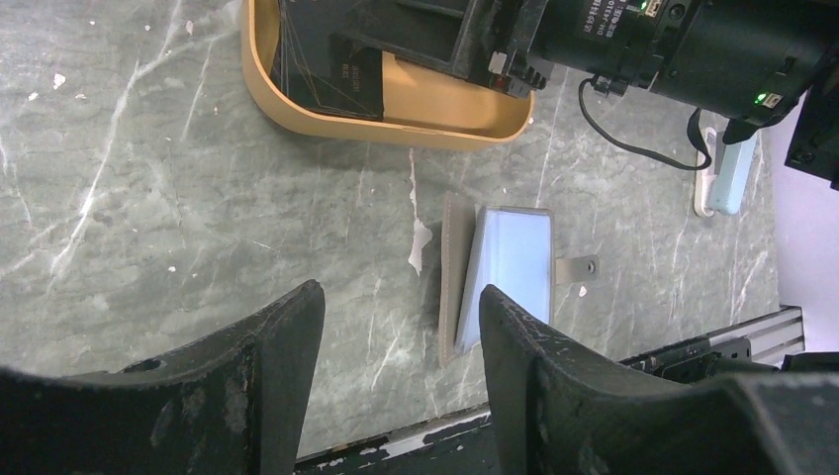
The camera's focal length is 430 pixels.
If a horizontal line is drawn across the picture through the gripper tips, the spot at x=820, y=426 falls below it.
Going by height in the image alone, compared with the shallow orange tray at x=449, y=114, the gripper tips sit lower.
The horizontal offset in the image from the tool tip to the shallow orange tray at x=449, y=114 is 27 mm right.
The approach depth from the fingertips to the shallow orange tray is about 187 mm.
